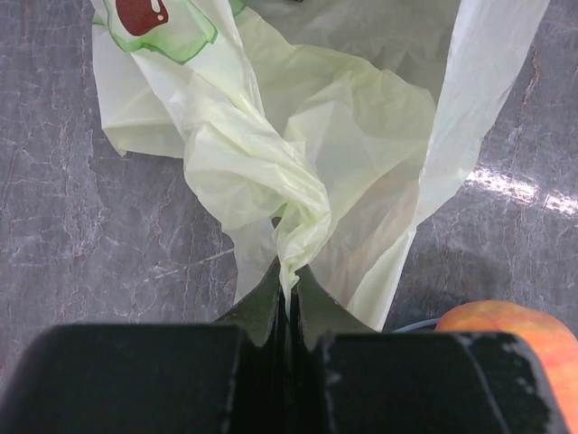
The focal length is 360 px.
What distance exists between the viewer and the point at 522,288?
0.774ft

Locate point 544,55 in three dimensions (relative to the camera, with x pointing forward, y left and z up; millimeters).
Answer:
(229, -164, 106)

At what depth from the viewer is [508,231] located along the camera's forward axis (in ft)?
0.77

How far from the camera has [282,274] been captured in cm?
12.2

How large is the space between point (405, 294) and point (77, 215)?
0.826 feet

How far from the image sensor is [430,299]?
243mm

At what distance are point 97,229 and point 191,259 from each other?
7.9cm

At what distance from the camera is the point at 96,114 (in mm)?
266

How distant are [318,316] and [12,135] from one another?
30.7cm

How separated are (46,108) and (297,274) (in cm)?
26.4

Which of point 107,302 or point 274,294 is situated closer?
point 274,294

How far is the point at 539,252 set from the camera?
0.23 m

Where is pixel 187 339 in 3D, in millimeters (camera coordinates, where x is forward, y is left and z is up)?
(35, 10, -12)

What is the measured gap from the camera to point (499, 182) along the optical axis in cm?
23.5

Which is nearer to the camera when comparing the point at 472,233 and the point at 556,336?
the point at 556,336

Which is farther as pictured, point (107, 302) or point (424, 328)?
point (107, 302)

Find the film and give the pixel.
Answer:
(272,181)

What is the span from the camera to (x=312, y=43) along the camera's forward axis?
24.3 centimetres
